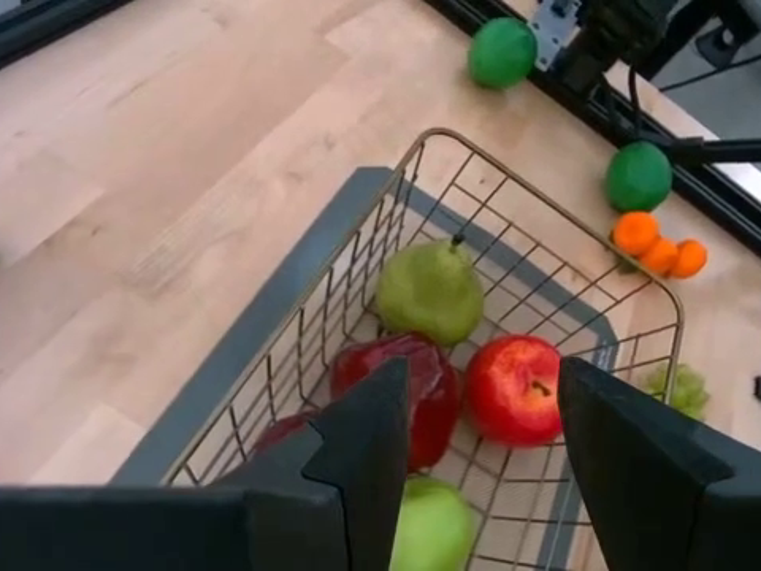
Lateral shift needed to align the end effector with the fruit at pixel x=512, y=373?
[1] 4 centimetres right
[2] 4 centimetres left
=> [1]
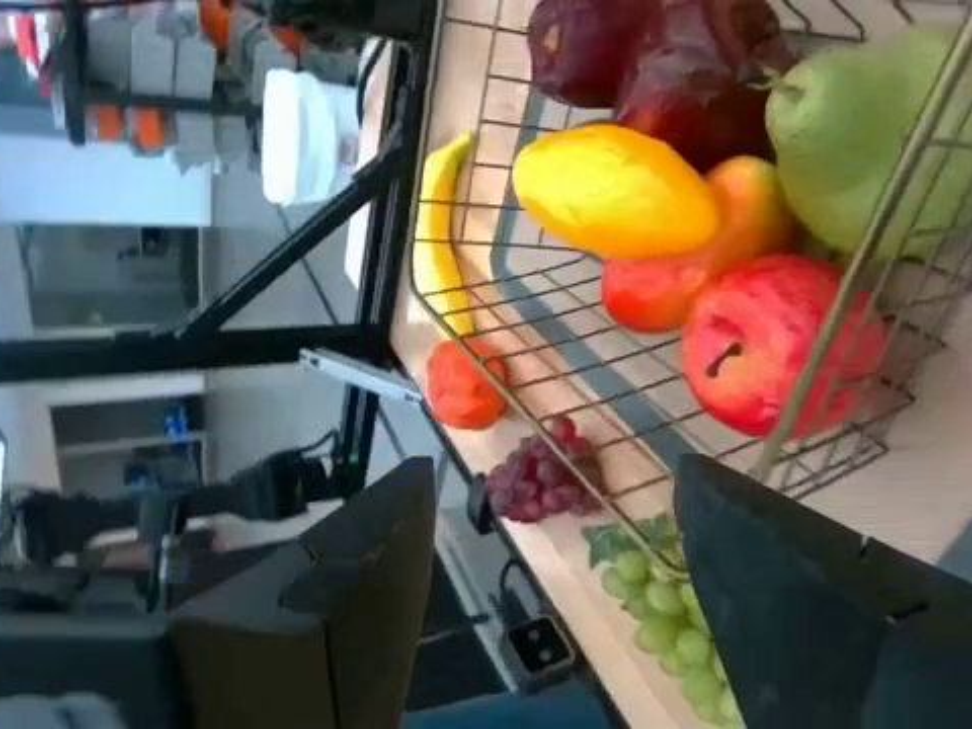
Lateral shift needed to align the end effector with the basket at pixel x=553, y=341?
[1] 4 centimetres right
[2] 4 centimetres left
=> [1]
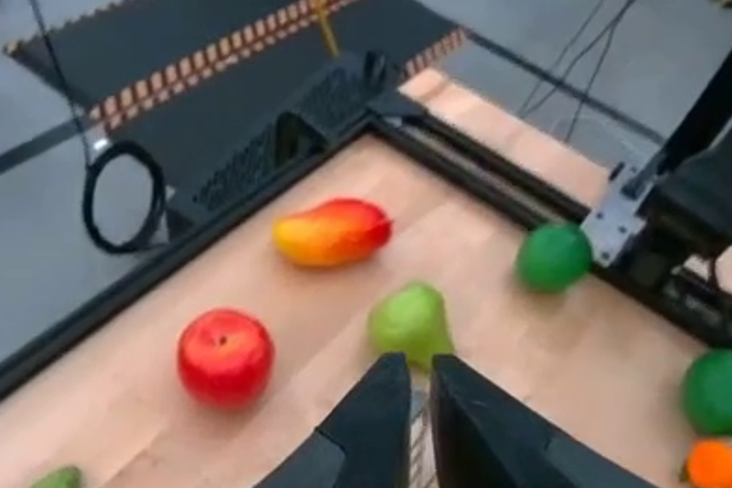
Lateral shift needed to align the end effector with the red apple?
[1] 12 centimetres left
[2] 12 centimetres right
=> [1]
